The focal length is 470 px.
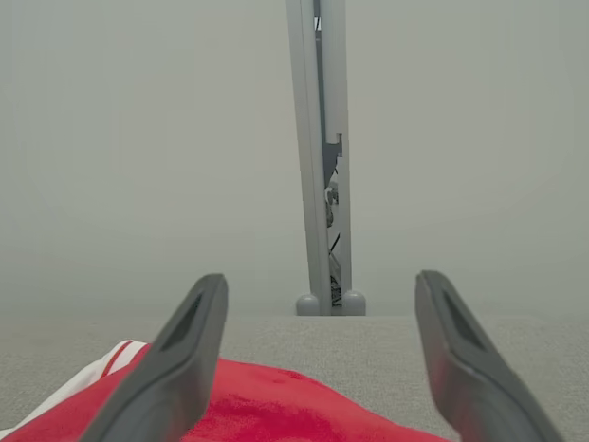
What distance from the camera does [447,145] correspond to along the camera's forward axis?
0.670 meters

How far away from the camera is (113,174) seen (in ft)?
2.414

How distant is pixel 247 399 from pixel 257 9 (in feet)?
1.771

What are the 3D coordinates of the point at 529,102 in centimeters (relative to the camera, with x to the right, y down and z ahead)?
(32.1, -16.1, 63.3)

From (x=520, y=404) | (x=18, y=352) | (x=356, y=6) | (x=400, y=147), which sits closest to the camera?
(x=520, y=404)

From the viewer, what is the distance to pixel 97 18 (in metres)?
0.664

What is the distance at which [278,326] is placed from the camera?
460 mm

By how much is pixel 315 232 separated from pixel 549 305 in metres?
0.390

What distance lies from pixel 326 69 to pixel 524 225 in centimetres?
37.2

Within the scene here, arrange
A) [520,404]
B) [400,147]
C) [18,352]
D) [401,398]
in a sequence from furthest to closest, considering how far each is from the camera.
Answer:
[400,147] → [18,352] → [401,398] → [520,404]

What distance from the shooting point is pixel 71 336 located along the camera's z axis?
471mm

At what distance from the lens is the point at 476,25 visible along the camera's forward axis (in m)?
0.612

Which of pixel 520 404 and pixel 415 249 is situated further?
pixel 415 249

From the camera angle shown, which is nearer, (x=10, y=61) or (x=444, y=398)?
(x=444, y=398)

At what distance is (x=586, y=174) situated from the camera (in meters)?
0.651

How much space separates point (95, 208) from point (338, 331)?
49.2cm

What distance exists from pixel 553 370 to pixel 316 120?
1.490 ft

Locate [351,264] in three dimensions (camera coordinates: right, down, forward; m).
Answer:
(0.092, 0.071, 0.759)

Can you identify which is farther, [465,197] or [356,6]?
[465,197]

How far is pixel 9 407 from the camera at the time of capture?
35.9 centimetres

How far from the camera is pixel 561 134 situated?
0.639m

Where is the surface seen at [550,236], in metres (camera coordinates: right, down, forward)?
(0.386, 0.024, 0.689)

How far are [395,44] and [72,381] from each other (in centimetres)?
55.3
